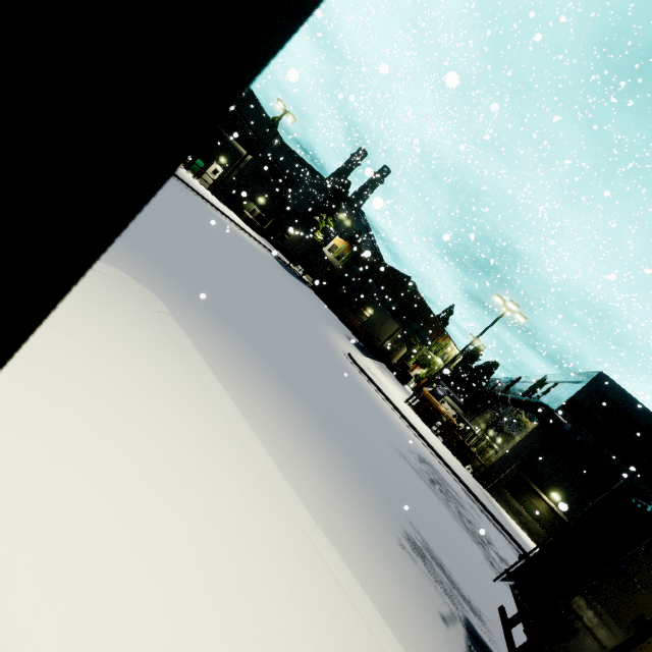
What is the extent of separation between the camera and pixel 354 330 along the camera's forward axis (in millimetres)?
45500

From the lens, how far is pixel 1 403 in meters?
2.62

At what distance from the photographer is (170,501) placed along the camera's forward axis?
3123mm

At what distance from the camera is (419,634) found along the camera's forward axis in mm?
5031

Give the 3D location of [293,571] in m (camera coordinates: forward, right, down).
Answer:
(3.66, -0.36, 2.75)

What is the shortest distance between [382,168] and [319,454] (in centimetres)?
7595

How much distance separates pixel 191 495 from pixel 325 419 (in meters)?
5.91

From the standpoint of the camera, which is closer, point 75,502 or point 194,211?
point 75,502

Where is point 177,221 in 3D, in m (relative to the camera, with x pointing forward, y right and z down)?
(13.12, -5.97, -4.20)

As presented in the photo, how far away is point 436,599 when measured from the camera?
20.5ft

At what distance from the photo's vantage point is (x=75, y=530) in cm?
237

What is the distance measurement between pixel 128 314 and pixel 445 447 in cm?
2239

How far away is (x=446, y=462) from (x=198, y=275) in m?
16.0

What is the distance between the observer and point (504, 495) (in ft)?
72.8

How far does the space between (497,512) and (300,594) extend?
1947 centimetres

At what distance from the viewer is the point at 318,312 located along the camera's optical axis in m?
27.2

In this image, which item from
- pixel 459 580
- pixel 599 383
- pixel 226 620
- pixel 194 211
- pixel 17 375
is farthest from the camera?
pixel 599 383

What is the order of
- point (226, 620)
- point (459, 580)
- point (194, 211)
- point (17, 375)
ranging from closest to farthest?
point (226, 620) → point (17, 375) → point (459, 580) → point (194, 211)

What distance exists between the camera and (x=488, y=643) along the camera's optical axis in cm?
654

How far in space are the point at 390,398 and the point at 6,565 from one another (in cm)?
1865

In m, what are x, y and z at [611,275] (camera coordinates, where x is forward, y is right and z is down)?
(5.38, 4.72, -0.83)

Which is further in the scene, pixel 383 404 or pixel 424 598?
pixel 383 404
